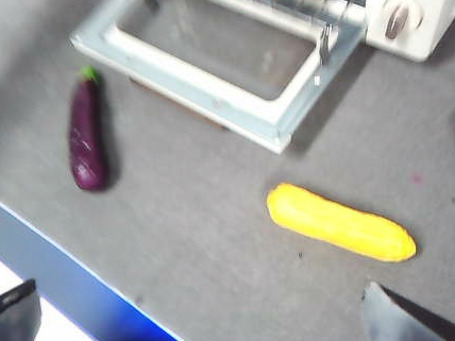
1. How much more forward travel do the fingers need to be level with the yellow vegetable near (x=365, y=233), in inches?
10.1 inches forward.
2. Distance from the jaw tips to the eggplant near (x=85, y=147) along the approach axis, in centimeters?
I'd say 37.5 centimeters.
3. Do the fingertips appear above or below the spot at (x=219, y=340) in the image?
In the image, the fingertips are above the spot at (x=219, y=340).
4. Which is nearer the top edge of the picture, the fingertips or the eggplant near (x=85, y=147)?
The eggplant near (x=85, y=147) is closer to the top edge than the fingertips.
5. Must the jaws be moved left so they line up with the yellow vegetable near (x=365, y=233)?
Nope
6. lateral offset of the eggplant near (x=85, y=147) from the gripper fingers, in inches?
My estimate is 4.8 inches to the left.
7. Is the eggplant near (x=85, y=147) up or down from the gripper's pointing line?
For pointing at the eggplant near (x=85, y=147), the required vertical shift in the gripper frame is down.
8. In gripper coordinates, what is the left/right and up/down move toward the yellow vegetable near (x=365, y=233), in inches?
Go 5.5 inches to the right and 4.1 inches down.
